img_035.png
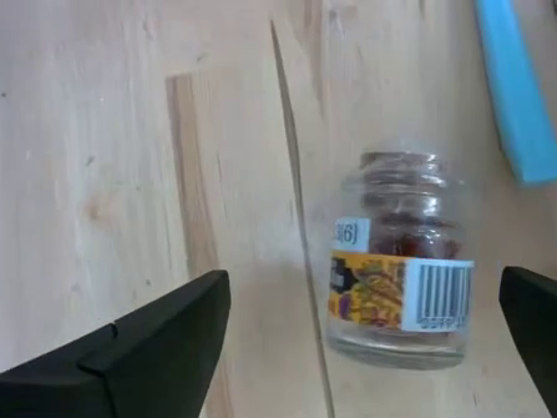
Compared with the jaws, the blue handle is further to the right in the image.
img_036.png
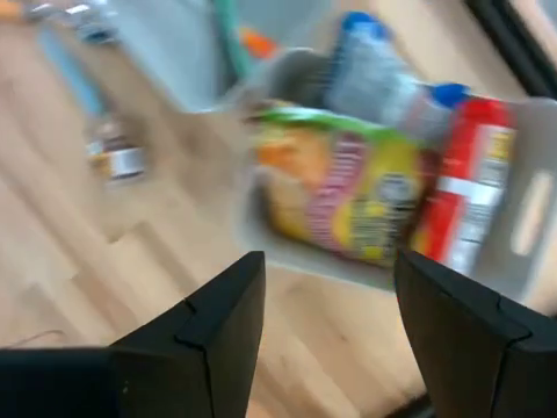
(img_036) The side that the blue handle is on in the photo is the left.
